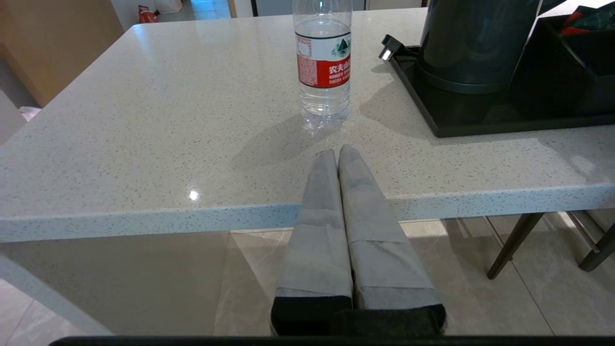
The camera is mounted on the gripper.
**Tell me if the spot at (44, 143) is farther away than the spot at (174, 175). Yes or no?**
Yes

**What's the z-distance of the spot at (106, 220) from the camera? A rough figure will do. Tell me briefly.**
It's about 331 millimeters away.

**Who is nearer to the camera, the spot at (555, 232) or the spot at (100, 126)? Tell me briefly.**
Should be the spot at (100, 126).

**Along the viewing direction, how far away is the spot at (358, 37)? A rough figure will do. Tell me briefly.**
The camera is 629 millimeters from the spot at (358, 37).

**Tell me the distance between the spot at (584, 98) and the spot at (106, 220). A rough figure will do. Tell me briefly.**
I get 556 millimeters.

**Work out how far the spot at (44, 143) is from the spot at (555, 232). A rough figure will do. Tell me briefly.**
It's about 1682 millimeters.

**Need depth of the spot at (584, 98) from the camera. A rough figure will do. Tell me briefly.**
Around 366 millimeters.

